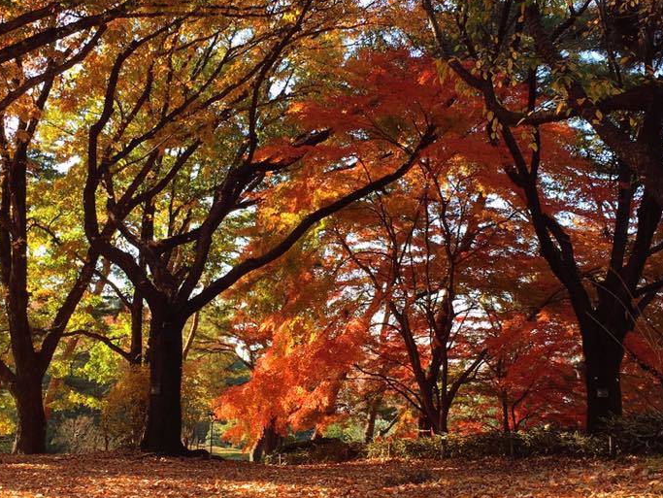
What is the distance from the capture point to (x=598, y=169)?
12.5 m

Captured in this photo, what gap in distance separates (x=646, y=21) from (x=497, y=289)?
5.26 metres

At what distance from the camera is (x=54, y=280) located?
17.0 m

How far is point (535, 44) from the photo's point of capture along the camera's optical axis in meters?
8.05

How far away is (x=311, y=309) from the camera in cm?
1235

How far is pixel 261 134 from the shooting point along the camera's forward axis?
1301cm

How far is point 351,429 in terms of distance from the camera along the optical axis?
40.3 m

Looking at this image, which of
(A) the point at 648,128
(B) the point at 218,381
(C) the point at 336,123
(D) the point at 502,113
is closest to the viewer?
(D) the point at 502,113

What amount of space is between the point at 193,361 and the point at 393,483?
17121mm

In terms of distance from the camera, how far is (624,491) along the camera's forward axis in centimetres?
557

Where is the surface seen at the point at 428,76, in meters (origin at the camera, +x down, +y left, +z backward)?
(-2.51, -1.41, -9.87)

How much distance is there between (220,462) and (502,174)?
275 inches

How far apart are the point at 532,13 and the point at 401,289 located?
567cm

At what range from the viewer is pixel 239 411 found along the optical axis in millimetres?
14531

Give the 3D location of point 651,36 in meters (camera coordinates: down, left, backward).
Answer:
(-3.02, -4.55, -9.83)

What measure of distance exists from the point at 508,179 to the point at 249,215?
31.8ft

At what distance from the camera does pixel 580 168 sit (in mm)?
11371

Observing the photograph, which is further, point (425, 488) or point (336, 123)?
point (336, 123)

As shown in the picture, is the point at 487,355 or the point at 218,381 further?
the point at 218,381

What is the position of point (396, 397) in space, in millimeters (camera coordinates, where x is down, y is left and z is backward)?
(3789, -1651, -16884)

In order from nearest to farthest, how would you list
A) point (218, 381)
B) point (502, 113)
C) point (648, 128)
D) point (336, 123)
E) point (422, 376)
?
point (502, 113)
point (648, 128)
point (336, 123)
point (422, 376)
point (218, 381)

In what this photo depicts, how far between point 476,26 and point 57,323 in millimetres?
10550
